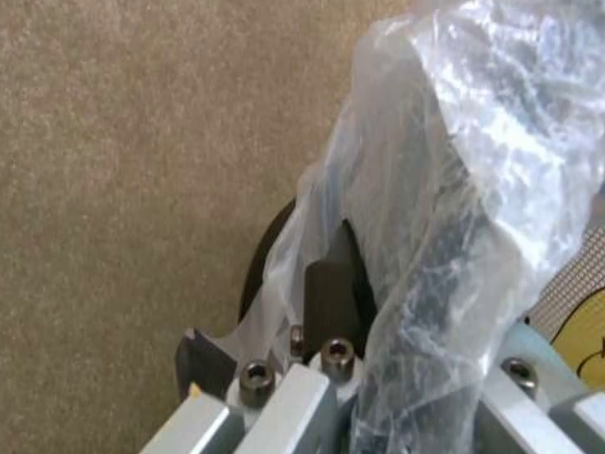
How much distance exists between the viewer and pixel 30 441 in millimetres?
300

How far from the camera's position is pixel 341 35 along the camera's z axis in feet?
1.676

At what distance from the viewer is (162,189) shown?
380mm

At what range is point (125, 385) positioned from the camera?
1.092 ft

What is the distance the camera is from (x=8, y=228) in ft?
1.066

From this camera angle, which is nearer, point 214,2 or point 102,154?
point 102,154

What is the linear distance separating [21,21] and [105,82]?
7.3cm

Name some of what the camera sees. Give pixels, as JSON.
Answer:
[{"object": "bag", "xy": [485, 120]}]

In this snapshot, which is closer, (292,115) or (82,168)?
(82,168)

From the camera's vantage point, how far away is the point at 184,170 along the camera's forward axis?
0.393 metres

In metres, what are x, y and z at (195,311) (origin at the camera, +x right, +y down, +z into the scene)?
(-0.097, 0.058, 0.369)

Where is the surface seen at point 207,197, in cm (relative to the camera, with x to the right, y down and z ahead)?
(-9.2, -2.1, 39.7)

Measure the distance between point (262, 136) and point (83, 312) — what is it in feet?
0.690

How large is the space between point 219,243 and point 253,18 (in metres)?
0.202

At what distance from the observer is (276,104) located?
452 millimetres

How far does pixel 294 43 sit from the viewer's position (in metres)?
0.480

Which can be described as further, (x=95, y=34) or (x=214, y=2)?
(x=214, y=2)

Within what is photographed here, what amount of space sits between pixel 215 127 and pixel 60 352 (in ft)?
0.671
